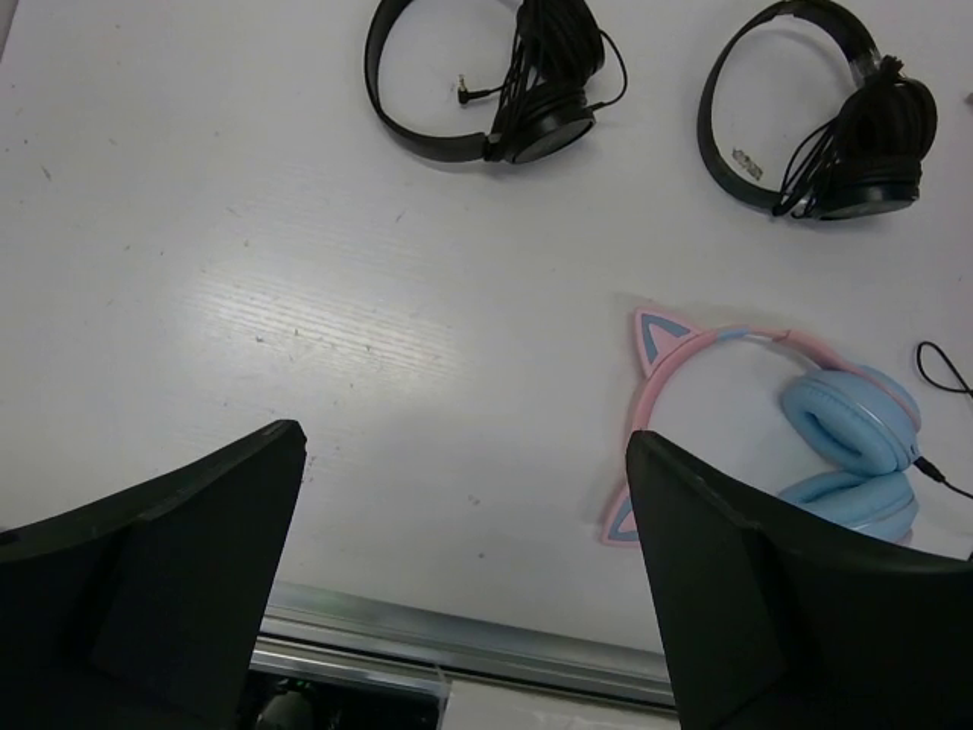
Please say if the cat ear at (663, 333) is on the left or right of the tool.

right

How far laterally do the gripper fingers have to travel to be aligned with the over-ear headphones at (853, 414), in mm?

right: 250

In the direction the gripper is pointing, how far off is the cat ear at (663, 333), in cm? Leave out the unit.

22.5

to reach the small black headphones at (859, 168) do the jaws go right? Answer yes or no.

Yes.

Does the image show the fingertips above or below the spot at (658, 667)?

Above.

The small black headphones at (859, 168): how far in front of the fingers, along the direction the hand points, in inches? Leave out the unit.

11.6

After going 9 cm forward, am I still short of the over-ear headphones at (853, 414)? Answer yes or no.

Yes.

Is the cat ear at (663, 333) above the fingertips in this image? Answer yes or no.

Yes.

